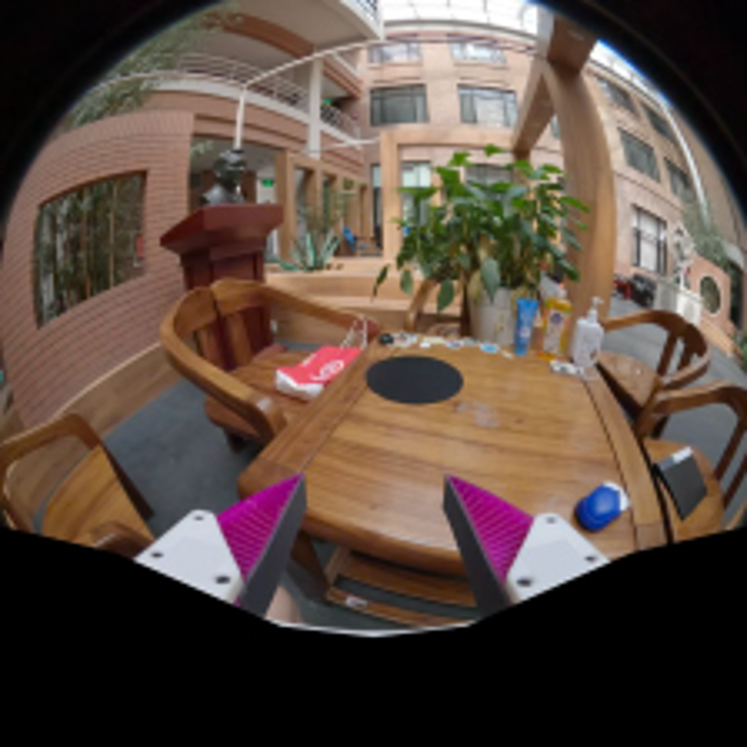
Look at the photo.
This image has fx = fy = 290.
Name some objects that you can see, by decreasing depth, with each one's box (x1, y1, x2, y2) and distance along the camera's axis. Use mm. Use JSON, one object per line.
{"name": "wooden chair", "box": [404, 280, 470, 337], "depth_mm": 1529}
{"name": "red wooden pedestal", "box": [160, 203, 283, 350], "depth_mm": 1274}
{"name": "bust sculpture", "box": [200, 150, 247, 203], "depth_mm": 1193}
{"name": "wooden chair", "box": [160, 280, 360, 447], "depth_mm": 1102}
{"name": "red paper bag", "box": [277, 347, 360, 400], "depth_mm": 989}
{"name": "blue tube", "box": [514, 297, 537, 357], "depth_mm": 696}
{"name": "yellow bottle", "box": [540, 287, 574, 360], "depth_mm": 681}
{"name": "black round mat", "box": [367, 357, 464, 404], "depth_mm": 643}
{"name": "white pump bottle", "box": [570, 297, 604, 367], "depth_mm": 641}

